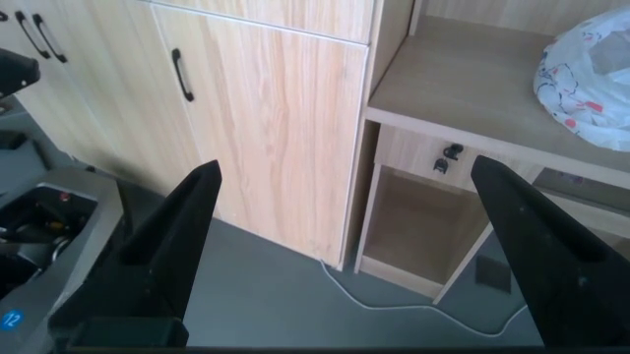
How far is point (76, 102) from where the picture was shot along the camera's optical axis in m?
0.96

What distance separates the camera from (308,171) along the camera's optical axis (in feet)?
2.54

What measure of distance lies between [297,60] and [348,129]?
0.535 ft

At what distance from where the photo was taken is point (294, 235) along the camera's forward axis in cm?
100.8

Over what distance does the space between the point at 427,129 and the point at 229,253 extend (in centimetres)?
83.0

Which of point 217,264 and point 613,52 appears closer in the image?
point 613,52

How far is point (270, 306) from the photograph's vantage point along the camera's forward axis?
3.396 ft

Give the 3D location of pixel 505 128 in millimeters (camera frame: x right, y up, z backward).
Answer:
(326, 98, -566)

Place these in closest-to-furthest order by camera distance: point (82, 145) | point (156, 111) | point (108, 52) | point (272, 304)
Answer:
point (108, 52), point (156, 111), point (272, 304), point (82, 145)

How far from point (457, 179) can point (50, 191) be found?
3.669 ft

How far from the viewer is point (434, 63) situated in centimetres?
69.4

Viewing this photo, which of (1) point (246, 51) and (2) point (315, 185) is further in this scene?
(2) point (315, 185)

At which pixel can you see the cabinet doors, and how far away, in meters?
[276,117], 0.694 meters

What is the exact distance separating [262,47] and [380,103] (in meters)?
0.24

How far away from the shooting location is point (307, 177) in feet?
2.60

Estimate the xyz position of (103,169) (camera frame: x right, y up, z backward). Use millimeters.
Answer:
(-815, 57, -1222)

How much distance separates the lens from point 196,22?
1.973 feet

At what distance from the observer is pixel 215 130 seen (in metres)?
0.80
